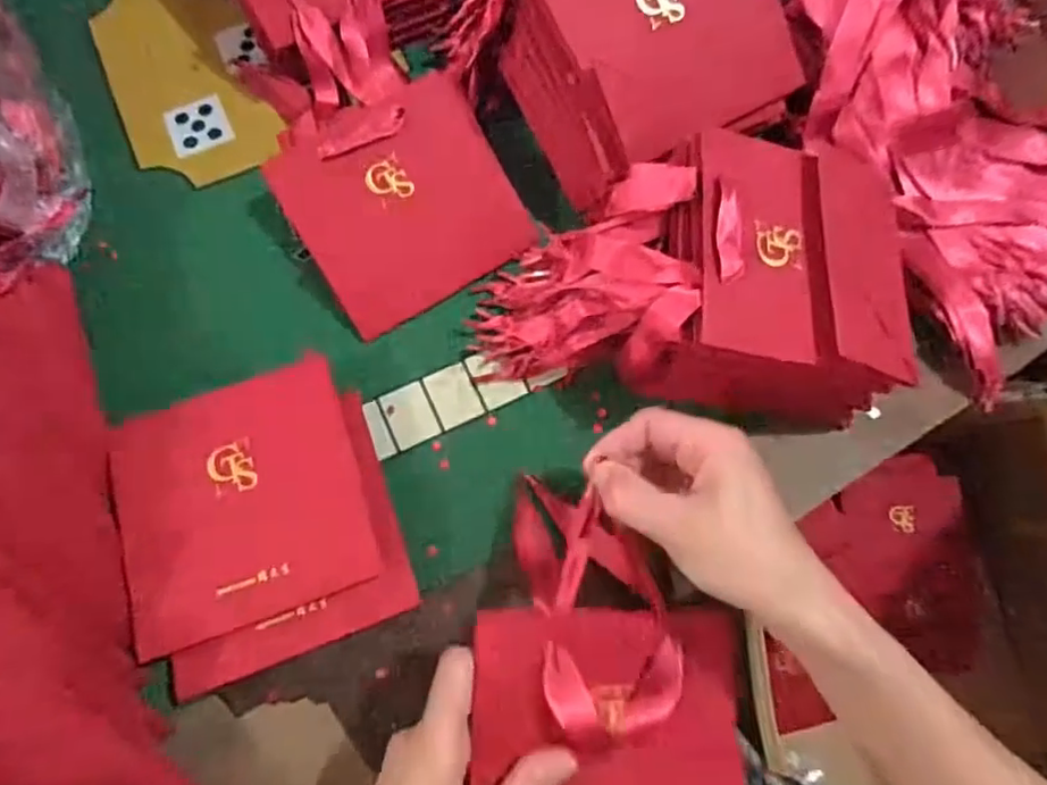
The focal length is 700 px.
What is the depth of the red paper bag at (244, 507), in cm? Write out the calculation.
Edge pixels: (122, 548), (358, 464)
Real size ≈ 14.9 cm
Apparent size = √((358 - 122)² + (548 - 464)²) = 251 px
Depth = focal length · real size / apparent size = 700 · 14.9 / 251 = 41.6 cm
